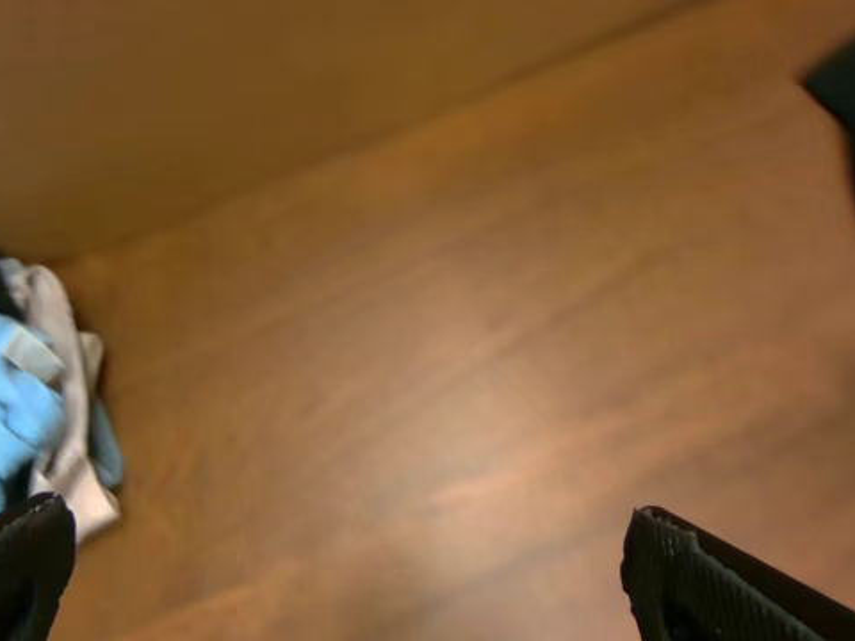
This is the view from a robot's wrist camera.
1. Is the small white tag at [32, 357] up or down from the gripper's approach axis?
Down.
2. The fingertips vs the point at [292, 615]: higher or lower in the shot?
Higher.
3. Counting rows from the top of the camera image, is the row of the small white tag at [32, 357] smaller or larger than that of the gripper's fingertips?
Smaller.
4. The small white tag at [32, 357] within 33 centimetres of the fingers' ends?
No.
